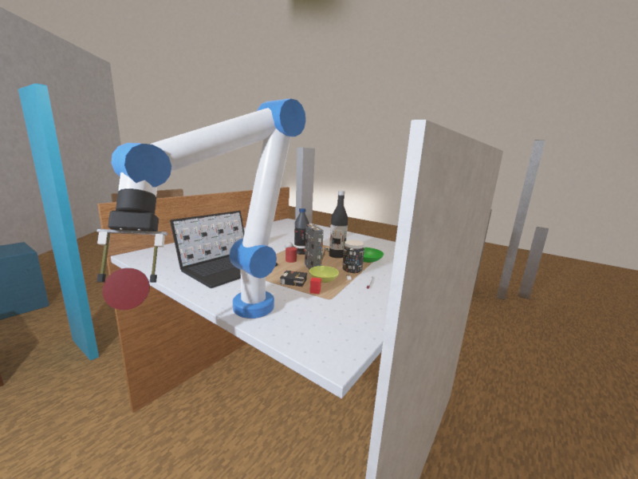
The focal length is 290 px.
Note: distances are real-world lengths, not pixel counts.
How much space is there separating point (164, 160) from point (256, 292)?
406mm

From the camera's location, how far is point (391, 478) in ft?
2.337

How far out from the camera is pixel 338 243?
1316mm

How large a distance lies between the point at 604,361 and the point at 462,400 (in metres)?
1.234

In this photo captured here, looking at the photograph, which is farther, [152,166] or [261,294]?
[261,294]

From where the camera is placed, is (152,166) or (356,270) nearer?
(152,166)

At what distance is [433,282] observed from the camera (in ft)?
2.118

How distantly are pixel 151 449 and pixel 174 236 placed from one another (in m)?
0.967

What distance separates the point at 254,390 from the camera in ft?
5.311

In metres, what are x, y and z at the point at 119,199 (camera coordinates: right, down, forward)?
(-0.417, -0.084, 0.610)

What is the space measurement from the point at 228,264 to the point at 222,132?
1.971 feet

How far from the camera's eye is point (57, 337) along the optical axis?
1.976 meters

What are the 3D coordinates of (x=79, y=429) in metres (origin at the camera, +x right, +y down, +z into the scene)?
(-1.108, 0.876, 1.353)

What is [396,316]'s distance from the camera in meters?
0.479

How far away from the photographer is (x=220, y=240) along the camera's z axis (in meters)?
1.228

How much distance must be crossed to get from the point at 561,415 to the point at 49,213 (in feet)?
9.866

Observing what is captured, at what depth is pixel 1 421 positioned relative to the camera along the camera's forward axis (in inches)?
54.03

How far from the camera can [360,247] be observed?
45.22 inches

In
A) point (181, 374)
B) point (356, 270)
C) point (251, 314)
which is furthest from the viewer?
point (181, 374)

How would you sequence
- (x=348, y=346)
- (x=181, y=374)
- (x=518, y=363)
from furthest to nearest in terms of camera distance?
1. (x=518, y=363)
2. (x=181, y=374)
3. (x=348, y=346)

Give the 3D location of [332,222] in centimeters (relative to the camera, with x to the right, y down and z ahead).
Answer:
(6.2, -7.6, 130.4)

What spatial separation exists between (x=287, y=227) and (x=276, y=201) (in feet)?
3.430

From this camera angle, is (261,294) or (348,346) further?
(261,294)
